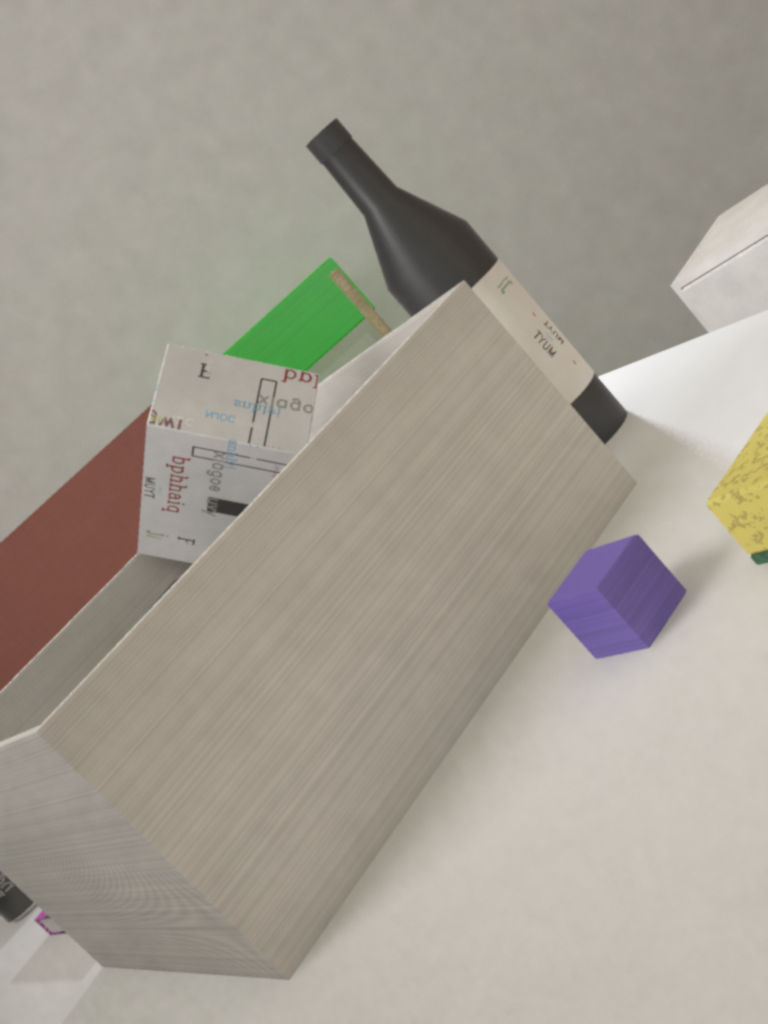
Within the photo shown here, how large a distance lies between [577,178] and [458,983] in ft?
10.28

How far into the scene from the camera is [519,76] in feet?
11.02

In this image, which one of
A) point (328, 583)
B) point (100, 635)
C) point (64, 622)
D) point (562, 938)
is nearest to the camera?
point (562, 938)

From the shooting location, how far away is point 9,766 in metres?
0.65

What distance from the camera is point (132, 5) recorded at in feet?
10.69

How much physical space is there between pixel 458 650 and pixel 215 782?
0.16m

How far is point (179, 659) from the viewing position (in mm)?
633

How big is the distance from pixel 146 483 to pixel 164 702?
0.25 m

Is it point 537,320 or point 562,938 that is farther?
point 537,320

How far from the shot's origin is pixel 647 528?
0.75 metres

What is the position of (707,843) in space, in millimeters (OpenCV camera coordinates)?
(115, 118, 463)

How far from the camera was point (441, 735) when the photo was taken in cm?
70.0

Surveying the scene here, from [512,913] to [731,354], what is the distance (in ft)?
1.65

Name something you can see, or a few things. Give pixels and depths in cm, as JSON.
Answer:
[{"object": "cube", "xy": [617, 597], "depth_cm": 61.9}]

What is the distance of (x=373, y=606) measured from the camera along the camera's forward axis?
69.9 cm

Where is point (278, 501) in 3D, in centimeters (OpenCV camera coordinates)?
(-5.6, -0.6, 68.6)

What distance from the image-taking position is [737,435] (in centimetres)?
76.6

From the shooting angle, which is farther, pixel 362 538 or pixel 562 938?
pixel 362 538
